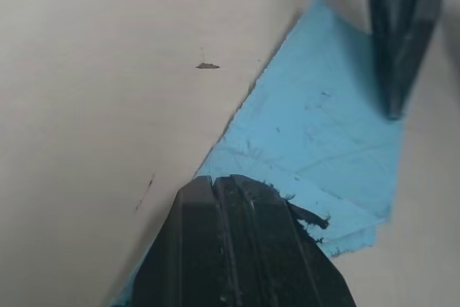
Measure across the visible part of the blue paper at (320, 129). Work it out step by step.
Actual size ≈ 4.9 cm
Endpoints: (256, 86), (395, 179)
Apparent size = √((395 - 256)² + (179 - 86)²) = 167 px
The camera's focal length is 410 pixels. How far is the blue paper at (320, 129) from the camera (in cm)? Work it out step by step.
Distance from the camera = focal length · actual size / apparent size = 410 · 4.9 / 167 = 12.0 cm
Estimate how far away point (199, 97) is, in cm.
12.1
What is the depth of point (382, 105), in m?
0.132
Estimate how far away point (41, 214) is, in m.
0.094
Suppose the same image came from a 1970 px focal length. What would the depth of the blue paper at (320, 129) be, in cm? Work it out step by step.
Distance from the camera = focal length · actual size / apparent size = 1970 · 4.9 / 167 = 57.8 cm
